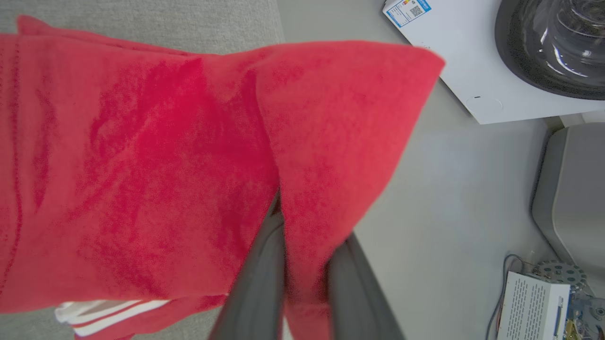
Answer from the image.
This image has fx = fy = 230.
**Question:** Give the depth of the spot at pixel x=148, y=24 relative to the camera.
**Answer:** 0.142 meters

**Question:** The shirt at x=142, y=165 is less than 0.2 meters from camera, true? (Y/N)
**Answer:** Y

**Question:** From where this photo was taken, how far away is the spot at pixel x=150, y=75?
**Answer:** 0.124 meters

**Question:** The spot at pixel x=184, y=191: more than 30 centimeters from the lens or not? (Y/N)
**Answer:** N

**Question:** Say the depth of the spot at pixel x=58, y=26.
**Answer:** 0.120 meters

